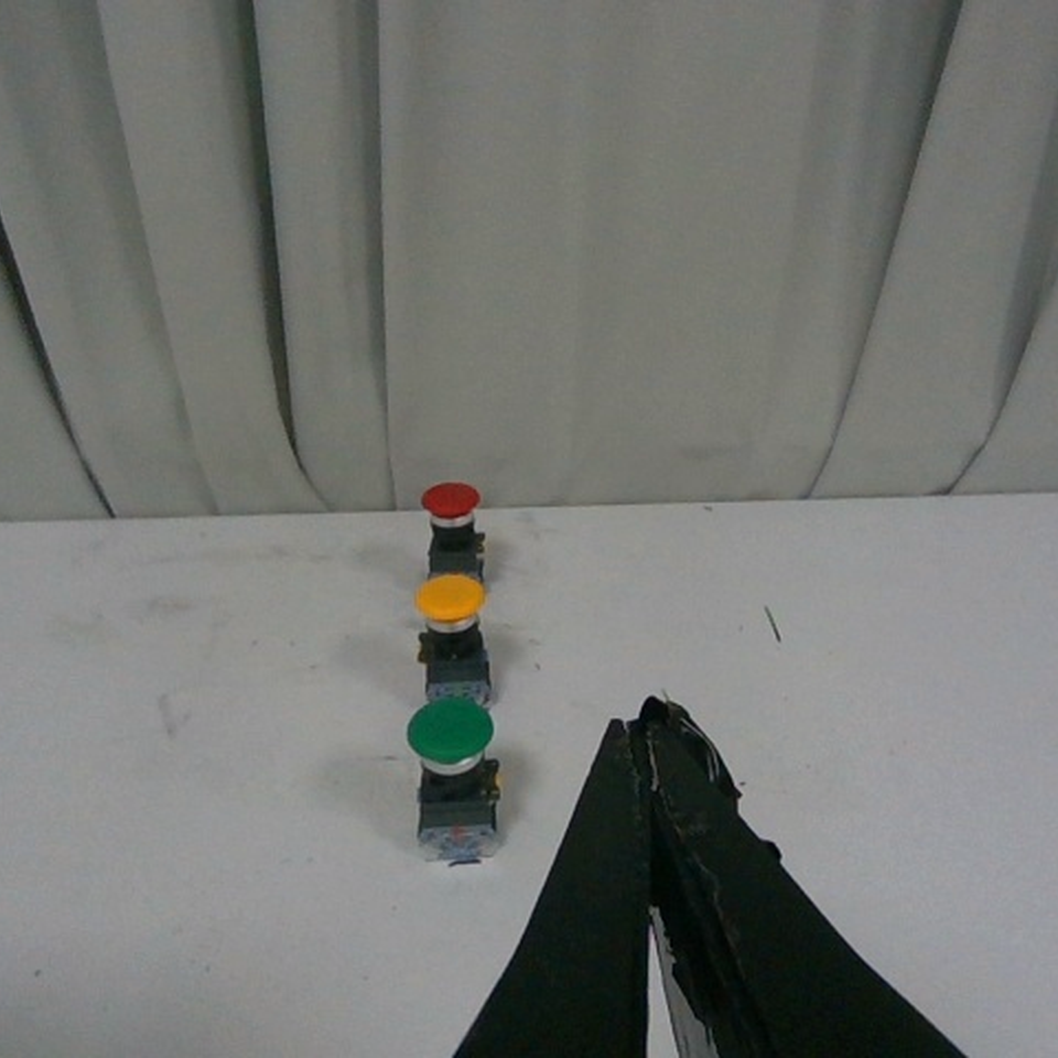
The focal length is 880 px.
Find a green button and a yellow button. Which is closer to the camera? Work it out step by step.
Green button: pixel (448, 728), depth: about 39.0 cm
Yellow button: pixel (452, 596), depth: about 47.8 cm
Compare the depths: 39.0 < 47.8
Closer: green button
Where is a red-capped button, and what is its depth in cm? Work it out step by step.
Location: (452, 497)
Edge pixels: (422, 501), (479, 501)
Size in pixels = 479 - 422 = 57 px
True size: about 3.7 cm
Distance from the camera = focal length * true size / size in pixels = 880 * 3.7 / 57 = 57.1 cm
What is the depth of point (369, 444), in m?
0.664
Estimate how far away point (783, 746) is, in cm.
48.3
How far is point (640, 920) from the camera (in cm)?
6.8
